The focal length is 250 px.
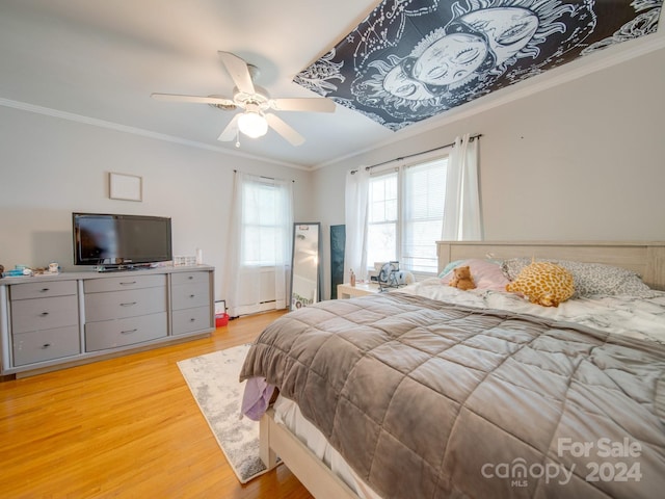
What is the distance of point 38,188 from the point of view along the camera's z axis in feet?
8.31

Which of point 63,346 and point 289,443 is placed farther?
point 63,346

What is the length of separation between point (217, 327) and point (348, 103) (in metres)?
3.14

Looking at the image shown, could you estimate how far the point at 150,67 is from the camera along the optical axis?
1.90m

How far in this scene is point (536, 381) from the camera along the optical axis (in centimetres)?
68

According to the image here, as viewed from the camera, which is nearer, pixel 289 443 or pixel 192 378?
pixel 289 443

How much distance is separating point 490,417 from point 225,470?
1.40 m

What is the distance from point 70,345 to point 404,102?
149 inches

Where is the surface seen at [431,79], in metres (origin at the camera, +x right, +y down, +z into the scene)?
(0.78, -1.34, 1.98)

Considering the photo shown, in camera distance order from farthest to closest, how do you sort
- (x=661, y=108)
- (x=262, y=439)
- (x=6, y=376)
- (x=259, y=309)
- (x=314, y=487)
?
1. (x=259, y=309)
2. (x=6, y=376)
3. (x=661, y=108)
4. (x=262, y=439)
5. (x=314, y=487)

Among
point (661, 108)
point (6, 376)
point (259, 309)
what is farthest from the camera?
point (259, 309)

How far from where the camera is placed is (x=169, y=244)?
301 cm

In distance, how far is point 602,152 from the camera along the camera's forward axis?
1863 mm

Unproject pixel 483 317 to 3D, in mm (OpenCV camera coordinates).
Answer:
(761, 343, 1267)

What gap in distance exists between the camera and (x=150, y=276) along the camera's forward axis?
271cm

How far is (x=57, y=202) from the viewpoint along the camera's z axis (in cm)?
262

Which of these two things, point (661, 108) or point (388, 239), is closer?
point (661, 108)

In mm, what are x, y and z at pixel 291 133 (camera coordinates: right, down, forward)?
(-345, -974, 2115)

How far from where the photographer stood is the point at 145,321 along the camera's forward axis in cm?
267

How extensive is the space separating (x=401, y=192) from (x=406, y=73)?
142 cm

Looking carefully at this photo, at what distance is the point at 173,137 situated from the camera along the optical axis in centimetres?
321

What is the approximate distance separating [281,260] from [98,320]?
232 cm

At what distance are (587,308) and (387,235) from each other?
85.3 inches
